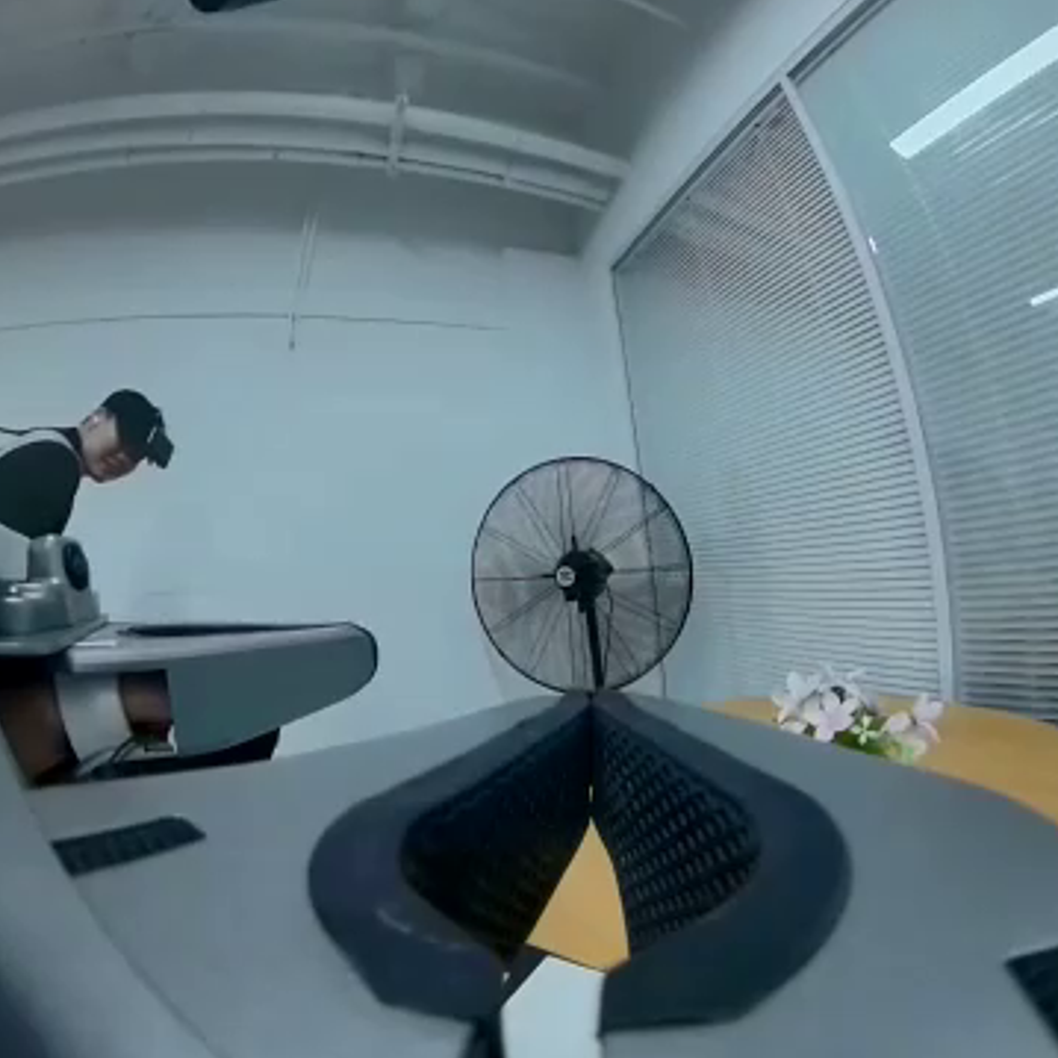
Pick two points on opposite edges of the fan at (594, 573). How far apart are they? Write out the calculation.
Actual size: about 71.8 cm
Endpoints: (473, 573), (691, 573)
Apparent size = 691 - 473 = 218 px
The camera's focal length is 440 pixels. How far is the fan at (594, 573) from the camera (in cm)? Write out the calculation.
Depth = focal length * actual size / apparent size = 440 * 71.8 / 218 = 144.9 cm
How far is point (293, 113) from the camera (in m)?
1.223
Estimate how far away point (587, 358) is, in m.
2.037
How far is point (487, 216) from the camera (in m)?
2.060
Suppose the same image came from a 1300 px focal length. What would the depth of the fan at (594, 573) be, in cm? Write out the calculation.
Depth = focal length * actual size / apparent size = 1300 * 71.8 / 218 = 428.2 cm
